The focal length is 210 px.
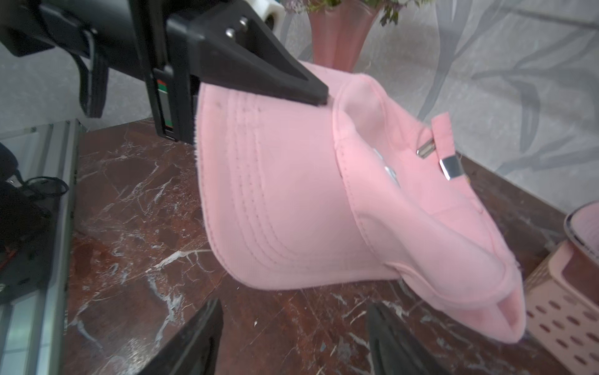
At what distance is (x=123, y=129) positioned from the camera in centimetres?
48.4

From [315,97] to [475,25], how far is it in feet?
1.646

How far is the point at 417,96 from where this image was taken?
0.539 metres

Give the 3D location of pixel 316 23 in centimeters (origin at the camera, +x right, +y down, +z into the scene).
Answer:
(4.3, -27.6, 37.7)

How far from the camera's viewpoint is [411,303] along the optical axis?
260 millimetres

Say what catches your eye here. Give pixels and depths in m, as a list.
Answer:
- cap [291, 194]: 0.112 m

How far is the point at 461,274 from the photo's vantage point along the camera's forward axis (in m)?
0.114

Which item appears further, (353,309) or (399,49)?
(399,49)

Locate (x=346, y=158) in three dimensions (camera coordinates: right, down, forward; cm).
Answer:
(3.1, -1.6, 12.4)

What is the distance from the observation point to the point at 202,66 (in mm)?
106

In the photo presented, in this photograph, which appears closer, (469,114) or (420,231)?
(420,231)

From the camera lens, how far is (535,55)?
36.1 centimetres

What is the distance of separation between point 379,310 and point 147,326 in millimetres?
266

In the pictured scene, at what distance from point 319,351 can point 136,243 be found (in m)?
0.277

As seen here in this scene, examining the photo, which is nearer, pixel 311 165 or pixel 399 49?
pixel 311 165

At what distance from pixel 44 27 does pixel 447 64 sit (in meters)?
0.619

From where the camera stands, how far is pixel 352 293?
0.266m

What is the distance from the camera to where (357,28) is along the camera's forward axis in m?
0.369
